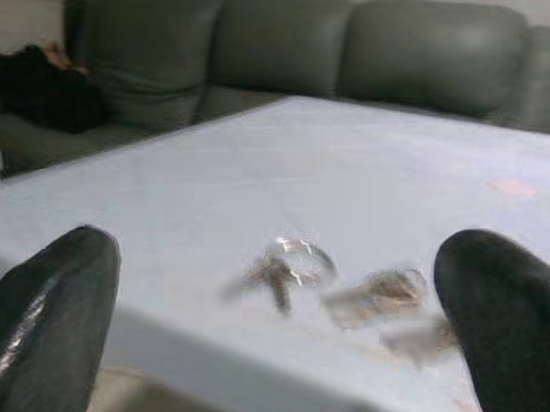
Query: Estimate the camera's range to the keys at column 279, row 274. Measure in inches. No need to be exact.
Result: approx. 11 in
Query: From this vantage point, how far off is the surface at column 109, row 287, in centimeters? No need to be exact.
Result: approx. 9 cm
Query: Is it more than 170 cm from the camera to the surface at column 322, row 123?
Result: no
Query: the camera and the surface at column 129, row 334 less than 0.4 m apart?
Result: yes
